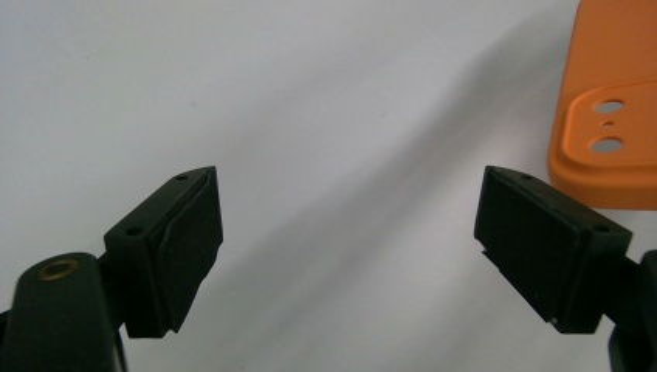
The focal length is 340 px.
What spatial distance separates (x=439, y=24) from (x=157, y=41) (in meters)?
0.186

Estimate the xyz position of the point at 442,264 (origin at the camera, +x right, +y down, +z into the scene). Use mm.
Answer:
(64, 44, 189)

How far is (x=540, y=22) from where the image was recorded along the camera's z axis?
24.9cm

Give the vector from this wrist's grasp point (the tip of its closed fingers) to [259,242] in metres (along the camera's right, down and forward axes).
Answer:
(-0.046, 0.028, 0.067)

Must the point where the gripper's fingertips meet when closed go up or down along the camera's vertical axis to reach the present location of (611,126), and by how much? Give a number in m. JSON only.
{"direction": "up", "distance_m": 0.020}

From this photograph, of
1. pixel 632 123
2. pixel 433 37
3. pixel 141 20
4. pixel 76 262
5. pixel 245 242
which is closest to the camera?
pixel 76 262

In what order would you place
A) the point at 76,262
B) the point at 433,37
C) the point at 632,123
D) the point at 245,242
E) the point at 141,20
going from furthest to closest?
the point at 433,37
the point at 141,20
the point at 245,242
the point at 632,123
the point at 76,262

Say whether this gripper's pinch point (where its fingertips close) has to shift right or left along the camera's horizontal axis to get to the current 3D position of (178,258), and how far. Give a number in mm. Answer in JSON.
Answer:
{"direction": "left", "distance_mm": 44}

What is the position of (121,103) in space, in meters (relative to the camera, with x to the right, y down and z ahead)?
(-0.117, -0.047, 0.188)

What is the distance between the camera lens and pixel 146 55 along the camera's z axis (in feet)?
0.651

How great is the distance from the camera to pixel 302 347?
6.61 inches

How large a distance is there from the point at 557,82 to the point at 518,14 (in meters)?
0.059

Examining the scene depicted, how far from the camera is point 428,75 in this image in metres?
0.222

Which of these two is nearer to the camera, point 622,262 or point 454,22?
point 622,262

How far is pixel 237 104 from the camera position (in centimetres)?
19.8

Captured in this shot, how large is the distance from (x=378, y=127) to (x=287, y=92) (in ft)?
0.196

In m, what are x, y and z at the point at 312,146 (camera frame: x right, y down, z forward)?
(-0.010, -0.023, 0.197)

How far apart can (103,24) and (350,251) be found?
7.84 inches

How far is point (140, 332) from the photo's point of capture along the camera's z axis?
2.83 inches

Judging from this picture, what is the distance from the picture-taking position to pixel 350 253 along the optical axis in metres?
0.184

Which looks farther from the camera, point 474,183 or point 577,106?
point 474,183

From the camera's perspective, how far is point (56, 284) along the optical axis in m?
0.062

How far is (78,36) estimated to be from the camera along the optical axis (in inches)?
7.69

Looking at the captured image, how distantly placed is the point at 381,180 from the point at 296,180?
0.050 metres

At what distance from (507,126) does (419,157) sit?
2.68 inches

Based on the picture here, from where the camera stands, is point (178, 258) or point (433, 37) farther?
point (433, 37)

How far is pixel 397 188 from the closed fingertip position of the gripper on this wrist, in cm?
9.2
